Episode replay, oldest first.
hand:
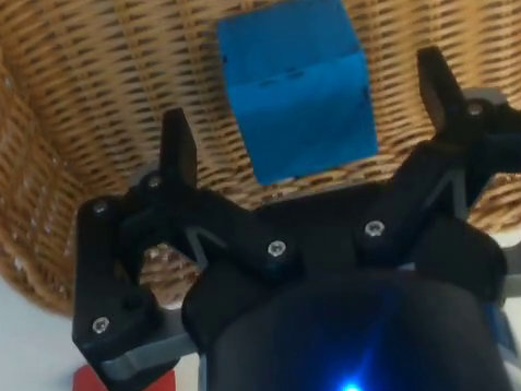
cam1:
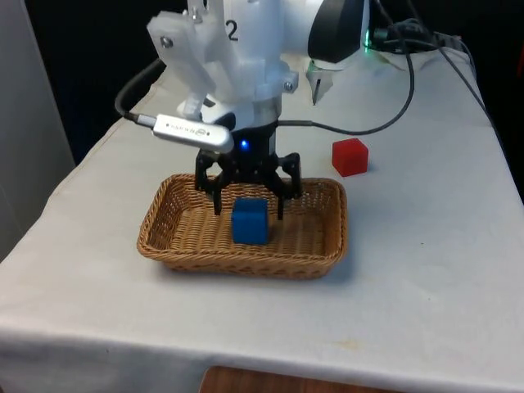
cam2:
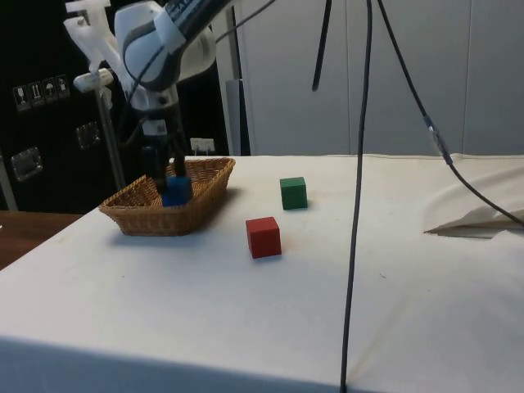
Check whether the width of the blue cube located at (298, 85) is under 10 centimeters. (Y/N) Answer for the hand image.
Y
